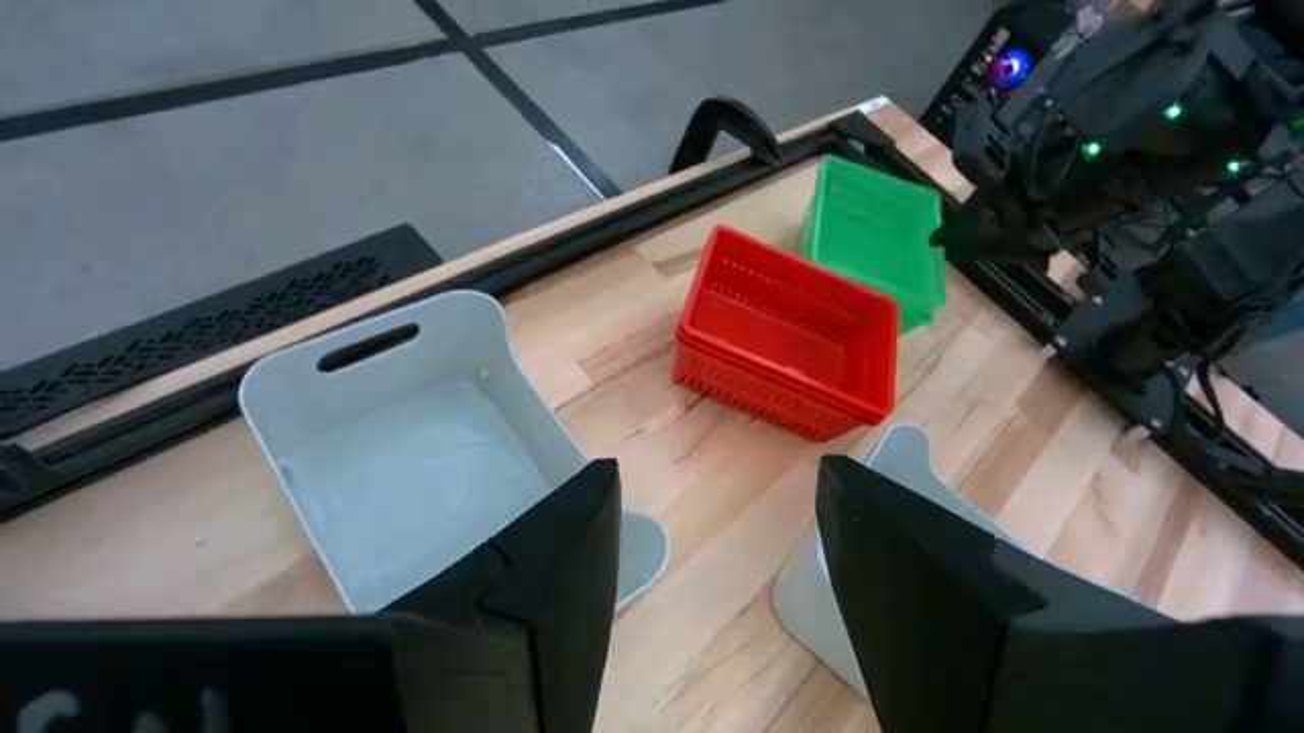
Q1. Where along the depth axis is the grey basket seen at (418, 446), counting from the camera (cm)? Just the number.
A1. 39.6

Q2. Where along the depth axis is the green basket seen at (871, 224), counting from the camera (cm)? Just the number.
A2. 62.3

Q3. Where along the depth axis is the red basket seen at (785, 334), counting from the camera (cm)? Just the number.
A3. 53.8

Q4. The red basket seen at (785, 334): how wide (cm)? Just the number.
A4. 16.9

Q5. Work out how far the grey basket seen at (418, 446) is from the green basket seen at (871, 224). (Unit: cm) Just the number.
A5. 45.3

